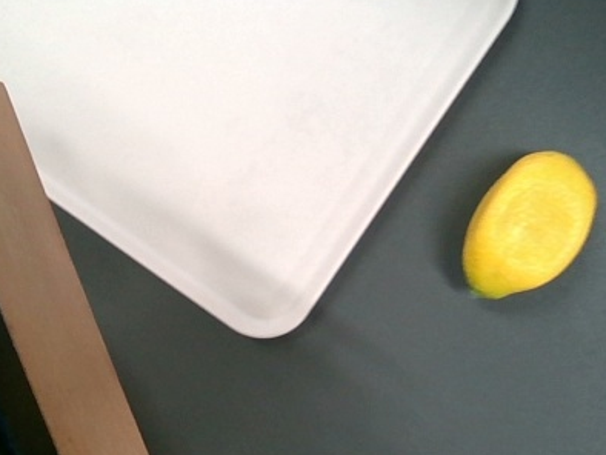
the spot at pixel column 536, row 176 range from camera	12.6 inches
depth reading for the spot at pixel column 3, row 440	4.1 inches
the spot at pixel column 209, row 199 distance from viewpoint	14.9 inches
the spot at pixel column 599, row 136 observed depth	13.6 inches
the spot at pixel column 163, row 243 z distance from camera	15.1 inches
